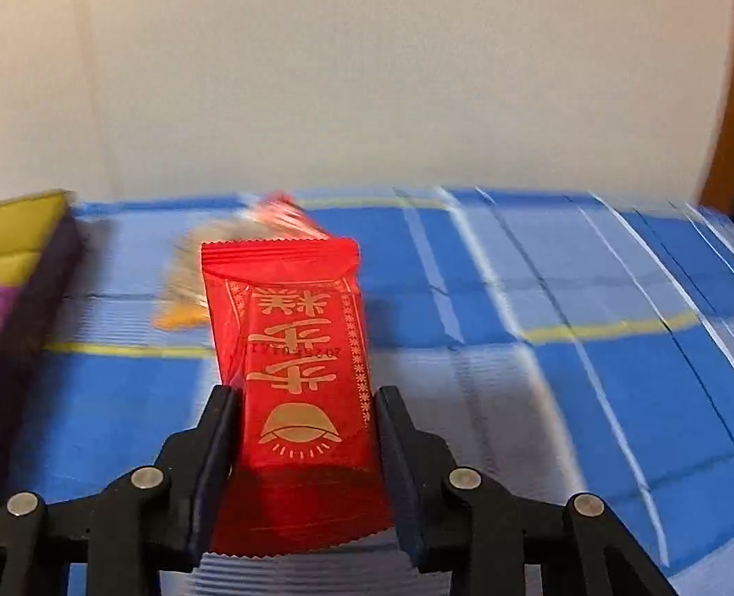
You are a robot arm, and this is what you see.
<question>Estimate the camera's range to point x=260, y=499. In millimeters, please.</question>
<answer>Close to 93 millimeters.</answer>
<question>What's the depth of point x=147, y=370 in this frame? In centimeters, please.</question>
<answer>20.6 centimeters.</answer>
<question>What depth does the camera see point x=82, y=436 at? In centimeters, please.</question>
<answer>It's about 16.9 centimeters away.</answer>
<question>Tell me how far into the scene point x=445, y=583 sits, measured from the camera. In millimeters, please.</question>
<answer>I'd say 137 millimeters.</answer>
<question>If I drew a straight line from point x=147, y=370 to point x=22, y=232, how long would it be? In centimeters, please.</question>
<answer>Straight line: 20.2 centimeters.</answer>
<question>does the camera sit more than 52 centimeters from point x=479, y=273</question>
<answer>no</answer>
